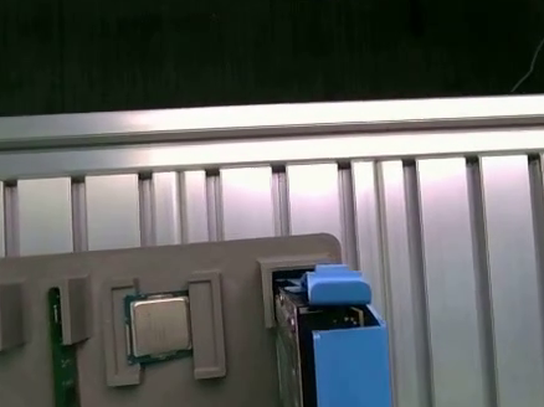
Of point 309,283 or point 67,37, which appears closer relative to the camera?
point 309,283

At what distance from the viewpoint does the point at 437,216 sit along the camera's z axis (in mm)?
293

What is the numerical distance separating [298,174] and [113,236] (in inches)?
4.48

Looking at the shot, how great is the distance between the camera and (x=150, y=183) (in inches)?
11.60

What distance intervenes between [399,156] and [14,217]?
23.0 cm

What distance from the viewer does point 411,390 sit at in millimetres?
280

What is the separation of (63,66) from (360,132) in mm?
1026

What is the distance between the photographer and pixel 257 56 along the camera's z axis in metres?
1.152

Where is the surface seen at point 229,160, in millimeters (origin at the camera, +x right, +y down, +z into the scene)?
(-25, -25, 294)

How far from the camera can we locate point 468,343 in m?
0.283

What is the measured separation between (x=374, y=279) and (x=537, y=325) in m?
0.104

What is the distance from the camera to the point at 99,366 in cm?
27.1

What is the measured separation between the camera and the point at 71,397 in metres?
0.259

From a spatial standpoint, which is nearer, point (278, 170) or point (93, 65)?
point (278, 170)

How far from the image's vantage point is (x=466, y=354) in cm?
28.3

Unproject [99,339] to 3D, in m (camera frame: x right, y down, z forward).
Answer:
(-0.096, 0.076, 0.272)
